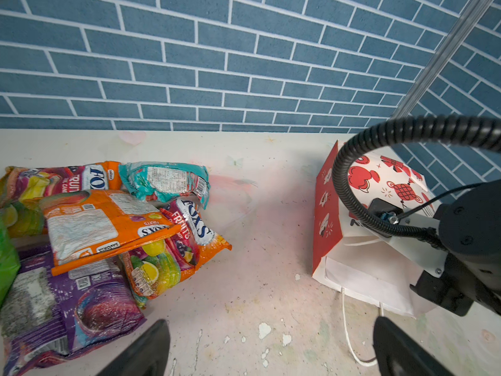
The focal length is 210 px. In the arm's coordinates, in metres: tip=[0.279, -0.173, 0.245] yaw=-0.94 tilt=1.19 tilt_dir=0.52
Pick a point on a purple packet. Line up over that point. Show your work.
Purple packet: pixel (75, 302)
Spot straight below the gripper: (216, 375)
Error right in the picture ≈ -0.173 m
Error up in the picture ≈ 0.058 m
Picture right, in the arm's axes = (cos(yaw), sin(yaw)) = (cos(-0.94), sin(-0.94)) = (0.590, -0.808)
Picture up, in the arm's axes = (-sin(yaw), cos(yaw)) = (0.808, 0.590)
Move = error right · picture right + error up · picture up = -0.173 · (0.590, -0.808) + 0.058 · (0.808, 0.590) = (-0.055, 0.174) m
New position = tip + move = (0.279, -0.173) + (-0.055, 0.174) = (0.224, 0.001) m
Length of the move = √((-0.055)² + 0.174²) = 0.182 m
Lined up before the move (within 0.02 m)? 0.182 ≥ 0.02, so no
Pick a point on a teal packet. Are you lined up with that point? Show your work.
Teal packet: pixel (166, 180)
Spot straight below the gripper: (216, 375)
Error right in the picture ≈ -0.123 m
Error up in the picture ≈ 0.231 m
Picture right, in the arm's axes = (cos(yaw), sin(yaw)) = (cos(-0.94), sin(-0.94)) = (0.590, -0.808)
Picture up, in the arm's axes = (-sin(yaw), cos(yaw)) = (0.808, 0.590)
Move = error right · picture right + error up · picture up = -0.123 · (0.590, -0.808) + 0.231 · (0.808, 0.590) = (0.114, 0.236) m
New position = tip + move = (0.279, -0.173) + (0.114, 0.236) = (0.393, 0.063) m
Length of the move = √(0.114² + 0.236²) = 0.262 m
Lined up (within 0.02 m)? 0.262 ≥ 0.02, so no
